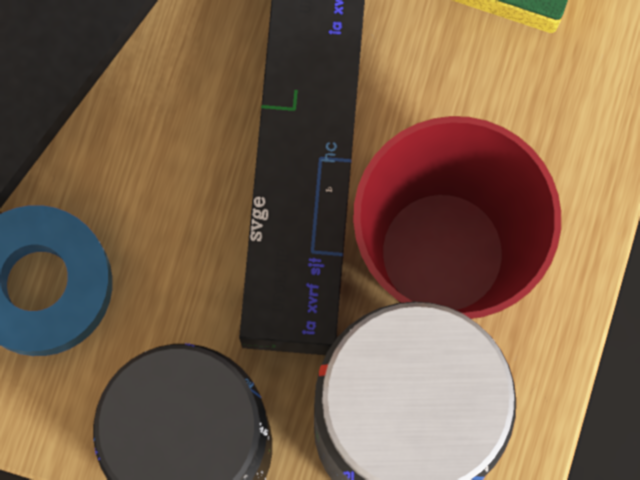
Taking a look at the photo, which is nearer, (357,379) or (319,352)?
(357,379)

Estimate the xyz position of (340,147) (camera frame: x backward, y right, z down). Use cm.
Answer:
(-78.5, 1.0, -4.3)

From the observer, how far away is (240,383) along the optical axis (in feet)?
2.221

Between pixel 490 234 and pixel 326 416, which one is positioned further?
pixel 490 234

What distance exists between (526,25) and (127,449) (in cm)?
31.0

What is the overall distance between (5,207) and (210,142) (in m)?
0.105

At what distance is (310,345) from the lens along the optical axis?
772 mm

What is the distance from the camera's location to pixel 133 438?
0.672 m

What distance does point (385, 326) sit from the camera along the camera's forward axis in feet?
2.141

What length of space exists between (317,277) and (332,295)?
1.1 cm

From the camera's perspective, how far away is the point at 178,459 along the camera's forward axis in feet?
2.201

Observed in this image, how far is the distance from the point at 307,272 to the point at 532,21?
17.3 cm

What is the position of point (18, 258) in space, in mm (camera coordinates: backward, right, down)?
(-810, -145, 9)

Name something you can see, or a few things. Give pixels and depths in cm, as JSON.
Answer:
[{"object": "cup", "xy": [458, 216], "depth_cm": 81.4}, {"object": "jar", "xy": [413, 397], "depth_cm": 64.7}]

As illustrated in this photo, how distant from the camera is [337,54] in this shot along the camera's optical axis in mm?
793

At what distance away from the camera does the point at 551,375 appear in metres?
0.804

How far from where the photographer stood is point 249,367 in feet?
2.637
